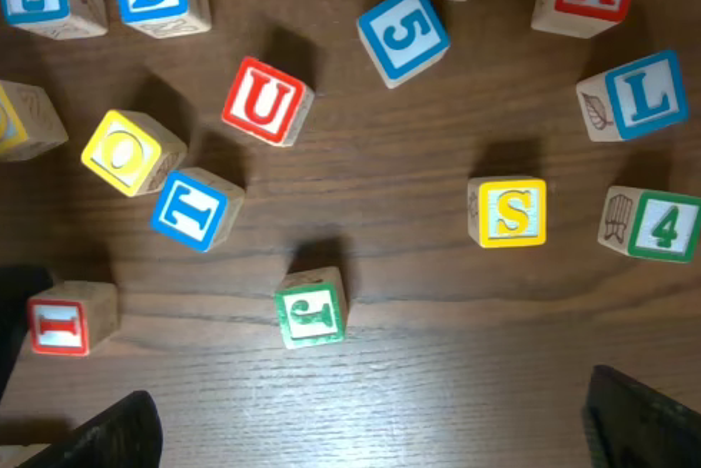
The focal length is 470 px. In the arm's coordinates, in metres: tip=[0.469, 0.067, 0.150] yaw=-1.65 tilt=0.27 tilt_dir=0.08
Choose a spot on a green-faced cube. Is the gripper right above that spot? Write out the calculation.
Green-faced cube: at (653, 219)
Spot straight below the gripper: (371, 267)
Offset right in the picture ~ 0.127 m
Offset up in the picture ~ 0.030 m
Picture right, in the arm's axes = (cos(yaw), sin(yaw)) = (cos(-1.65), sin(-1.65)) = (-0.079, -0.997)
Picture up, in the arm's axes = (-sin(yaw), cos(yaw)) = (0.997, -0.079)
Move = offset right * picture right + offset up * picture up = 0.127 * (-0.079, -0.997) + 0.030 * (0.997, -0.079) = (0.020, -0.129) m
New position = tip + move = (0.469, 0.067) + (0.020, -0.129) = (0.489, -0.062) m
Distance to move = sqrt(0.020**2 + (-0.129)**2) = 0.131 m
Lined up (within 0.02 m)? 0.131 >= 0.02, so no
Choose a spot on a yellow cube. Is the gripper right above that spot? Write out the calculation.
Yellow cube: at (507, 199)
Spot straight below the gripper: (371, 267)
Offset right in the picture ~ 0.061 m
Offset up in the picture ~ 0.038 m
Picture right, in the arm's axes = (cos(yaw), sin(yaw)) = (cos(-1.65), sin(-1.65)) = (-0.079, -0.997)
Picture up, in the arm's axes = (-sin(yaw), cos(yaw)) = (0.997, -0.079)
Move = offset right * picture right + offset up * picture up = 0.061 * (-0.079, -0.997) + 0.038 * (0.997, -0.079) = (0.033, -0.064) m
New position = tip + move = (0.469, 0.067) + (0.033, -0.064) = (0.502, 0.003) m
Distance to move = sqrt(0.033**2 + (-0.064)**2) = 0.072 m
Lined up (within 0.02 m)? 0.072 >= 0.02, so no
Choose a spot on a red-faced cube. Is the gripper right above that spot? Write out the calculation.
Red-faced cube: at (268, 105)
Spot straight below the gripper: (371, 267)
Offset right in the picture ~ -0.045 m
Offset up in the picture ~ 0.079 m
Picture right, in the arm's axes = (cos(yaw), sin(yaw)) = (cos(-1.65), sin(-1.65)) = (-0.079, -0.997)
Picture up, in the arm's axes = (-sin(yaw), cos(yaw)) = (0.997, -0.079)
Move = offset right * picture right + offset up * picture up = -0.045 * (-0.079, -0.997) + 0.079 * (0.997, -0.079) = (0.082, 0.039) m
New position = tip + move = (0.469, 0.067) + (0.082, 0.039) = (0.551, 0.106) m
Distance to move = sqrt(0.082**2 + 0.039**2) = 0.091 m
Lined up (within 0.02 m)? 0.091 >= 0.02, so no
